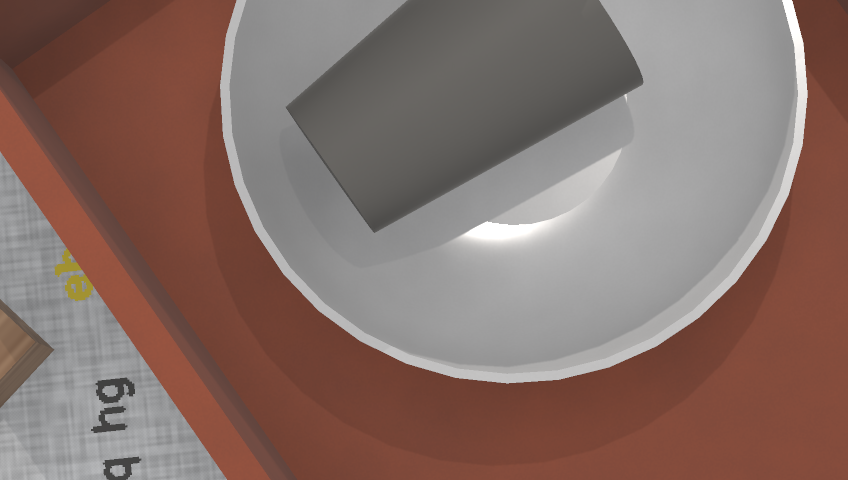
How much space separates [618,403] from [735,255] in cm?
7.3

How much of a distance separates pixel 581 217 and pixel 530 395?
6.1cm

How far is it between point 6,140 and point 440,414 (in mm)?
187

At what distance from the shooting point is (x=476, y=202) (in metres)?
0.994

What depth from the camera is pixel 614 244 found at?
98.6cm

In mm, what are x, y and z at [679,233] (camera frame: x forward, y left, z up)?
(977, -83, 2)

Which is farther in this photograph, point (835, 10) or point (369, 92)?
point (835, 10)

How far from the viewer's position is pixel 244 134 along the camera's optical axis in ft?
3.156

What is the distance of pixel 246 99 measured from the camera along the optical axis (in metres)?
0.965

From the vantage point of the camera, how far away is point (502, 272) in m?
0.988

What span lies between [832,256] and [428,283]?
0.441ft

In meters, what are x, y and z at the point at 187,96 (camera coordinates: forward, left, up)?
(1.006, 0.080, 0.048)

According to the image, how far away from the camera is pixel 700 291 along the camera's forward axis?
95.0 centimetres

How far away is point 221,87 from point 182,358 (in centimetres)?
11.1

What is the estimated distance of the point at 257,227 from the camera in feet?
3.109

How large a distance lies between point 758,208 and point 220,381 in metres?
0.180

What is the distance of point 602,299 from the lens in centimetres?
97.4

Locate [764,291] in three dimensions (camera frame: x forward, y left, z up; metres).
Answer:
(0.991, -0.113, -0.017)

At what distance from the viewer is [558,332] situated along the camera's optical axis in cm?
96.7
